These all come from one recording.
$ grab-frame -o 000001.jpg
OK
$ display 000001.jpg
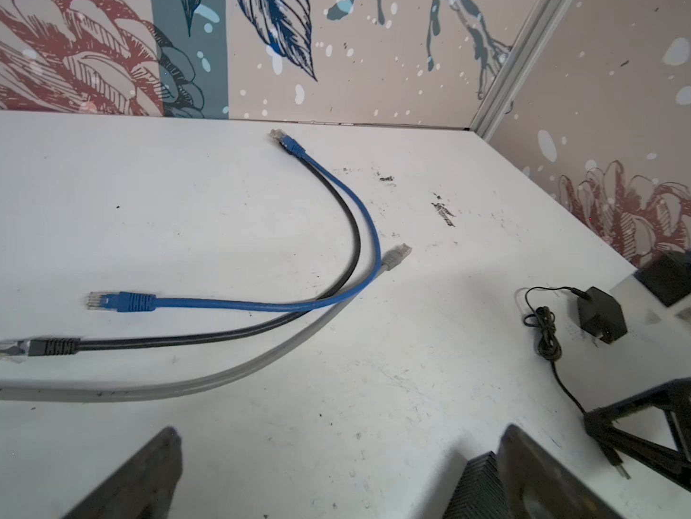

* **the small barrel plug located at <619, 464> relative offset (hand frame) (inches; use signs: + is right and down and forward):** (+9.1, +6.7, +3.8)
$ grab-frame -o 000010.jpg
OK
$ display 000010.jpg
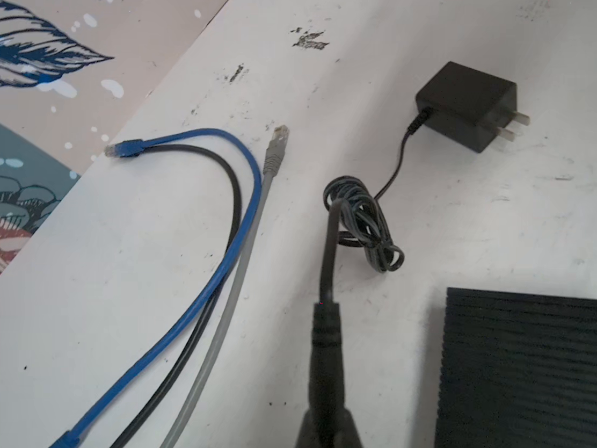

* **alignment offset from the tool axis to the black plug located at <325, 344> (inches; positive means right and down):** (+0.0, -1.1)
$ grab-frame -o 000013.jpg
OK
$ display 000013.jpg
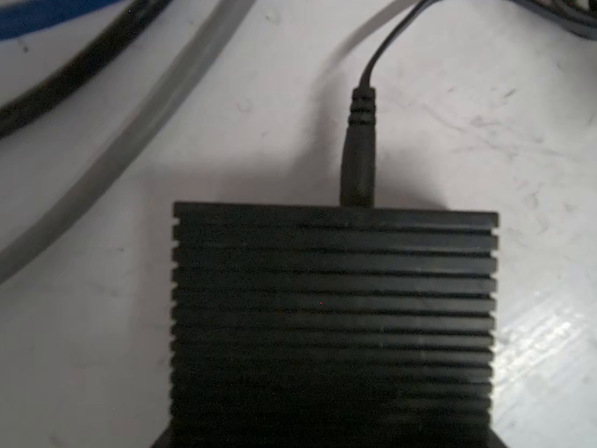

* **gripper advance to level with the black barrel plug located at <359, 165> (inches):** 0.7
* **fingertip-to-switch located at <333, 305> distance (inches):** 1.6
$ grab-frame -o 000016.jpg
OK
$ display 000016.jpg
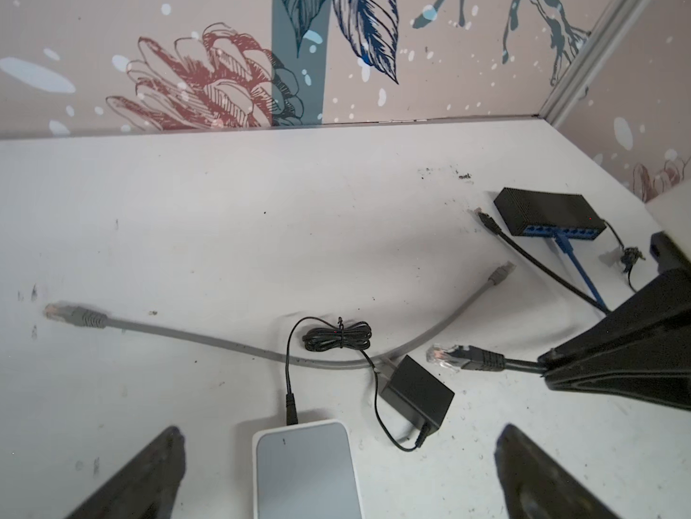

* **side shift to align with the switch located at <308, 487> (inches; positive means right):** -0.7
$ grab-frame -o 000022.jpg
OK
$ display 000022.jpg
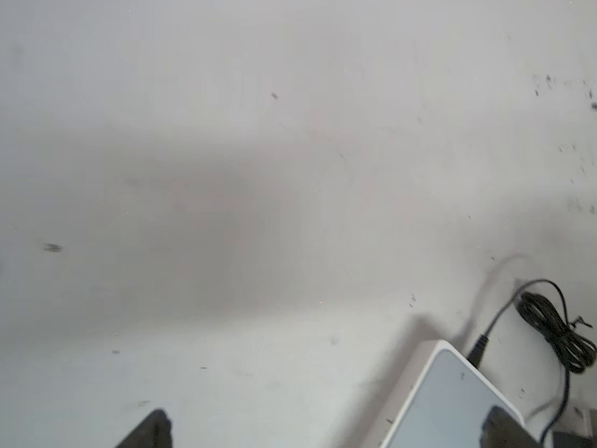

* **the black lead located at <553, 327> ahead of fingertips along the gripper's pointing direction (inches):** 5.0
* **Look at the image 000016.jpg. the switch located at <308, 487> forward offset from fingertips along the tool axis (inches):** 2.5
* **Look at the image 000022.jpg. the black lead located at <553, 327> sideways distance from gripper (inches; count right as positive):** +6.2
